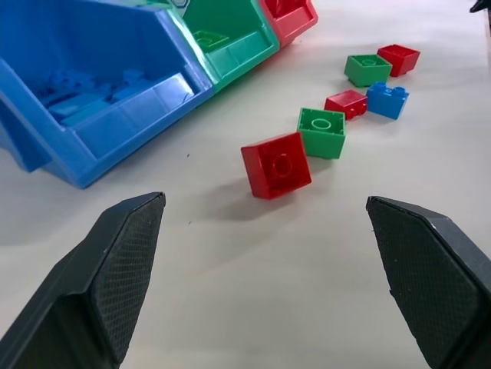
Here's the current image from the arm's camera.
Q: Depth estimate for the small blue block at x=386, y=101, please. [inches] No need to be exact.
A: 10 inches
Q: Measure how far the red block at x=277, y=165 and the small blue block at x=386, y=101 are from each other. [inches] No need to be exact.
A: 6 inches
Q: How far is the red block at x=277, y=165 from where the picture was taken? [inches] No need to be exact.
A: 7 inches
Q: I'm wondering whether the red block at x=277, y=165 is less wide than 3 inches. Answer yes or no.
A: yes
